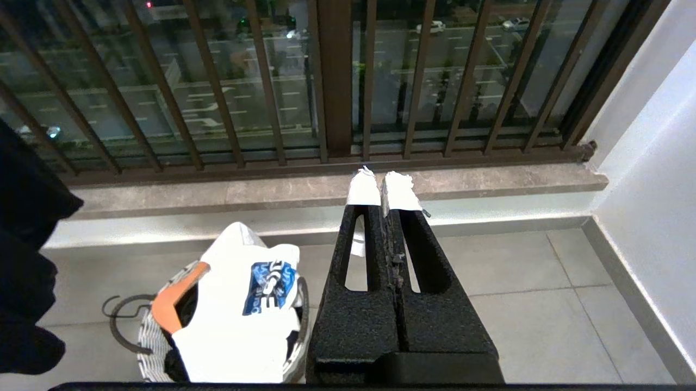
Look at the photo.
[request] Find the distance between point (x=228, y=43) and the white garment at (x=239, y=320).
[reply] I'd say 63.7 centimeters.
[request] Now determine: point (x=24, y=271) or point (x=296, y=365), which is farther from the camera?
[reply] Point (x=296, y=365) is the more distant one.
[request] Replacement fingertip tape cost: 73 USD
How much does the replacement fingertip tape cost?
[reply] The replacement fingertip tape costs 73 USD.
[request] Say the depth of the white garment at (x=239, y=320).
[reply] Roughly 75.6 centimeters.
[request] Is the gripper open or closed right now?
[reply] Closed, or very nearly
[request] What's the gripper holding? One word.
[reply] Nothing
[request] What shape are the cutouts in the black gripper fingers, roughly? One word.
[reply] Triangular
